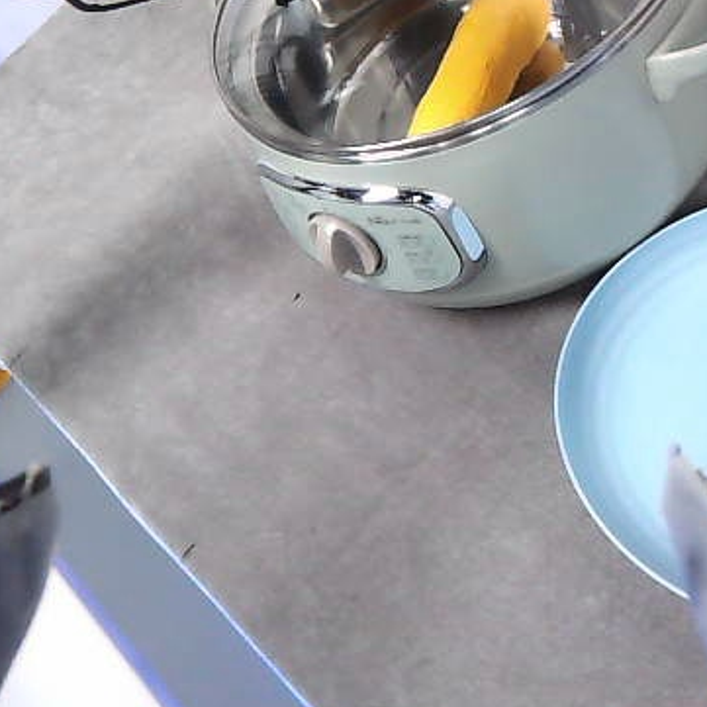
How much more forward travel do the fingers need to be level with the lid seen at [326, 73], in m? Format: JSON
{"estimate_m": 0.390}
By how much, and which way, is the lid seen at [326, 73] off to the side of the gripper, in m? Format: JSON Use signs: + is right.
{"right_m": -0.023}
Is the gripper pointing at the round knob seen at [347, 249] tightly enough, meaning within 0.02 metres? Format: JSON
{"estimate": false}
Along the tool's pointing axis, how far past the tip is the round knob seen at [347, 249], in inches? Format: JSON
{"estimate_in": 11.0}
